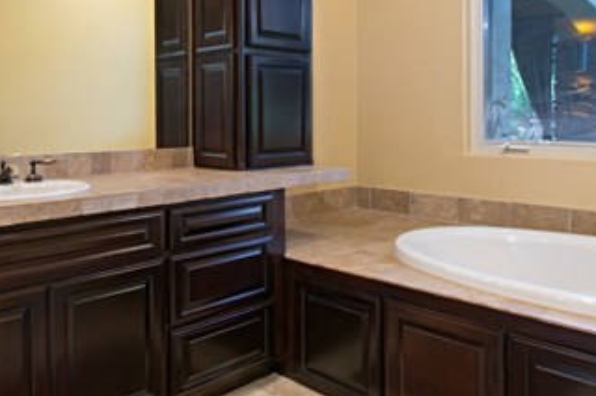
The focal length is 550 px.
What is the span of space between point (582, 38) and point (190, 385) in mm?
2560

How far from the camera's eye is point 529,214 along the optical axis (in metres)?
3.01

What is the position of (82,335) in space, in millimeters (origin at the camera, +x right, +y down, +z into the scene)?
(-794, 495, 2073)

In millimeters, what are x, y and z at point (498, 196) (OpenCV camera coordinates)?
(1111, -26, 3121)

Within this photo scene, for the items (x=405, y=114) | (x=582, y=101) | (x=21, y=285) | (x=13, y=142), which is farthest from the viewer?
(x=405, y=114)

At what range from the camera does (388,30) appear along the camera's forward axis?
135 inches

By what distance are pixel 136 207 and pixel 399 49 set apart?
206 cm

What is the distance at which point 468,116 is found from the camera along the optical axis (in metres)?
3.18

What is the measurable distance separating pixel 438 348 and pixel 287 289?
828 millimetres

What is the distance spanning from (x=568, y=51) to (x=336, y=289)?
5.80ft

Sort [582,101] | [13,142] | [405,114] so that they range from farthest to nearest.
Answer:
[405,114] → [582,101] → [13,142]

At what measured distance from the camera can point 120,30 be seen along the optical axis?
2.68 meters

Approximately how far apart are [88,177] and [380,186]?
188 cm

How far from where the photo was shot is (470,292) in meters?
2.14

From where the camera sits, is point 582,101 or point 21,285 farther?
point 582,101

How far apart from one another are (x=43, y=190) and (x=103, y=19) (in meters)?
0.95

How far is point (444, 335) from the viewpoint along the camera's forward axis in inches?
85.1

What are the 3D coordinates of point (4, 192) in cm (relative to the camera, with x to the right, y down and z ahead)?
(-116, -3, 215)

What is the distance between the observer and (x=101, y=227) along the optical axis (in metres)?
2.05

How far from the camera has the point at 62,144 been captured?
2.49m

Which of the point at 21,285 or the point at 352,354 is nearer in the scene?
the point at 21,285

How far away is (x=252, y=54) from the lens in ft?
8.83
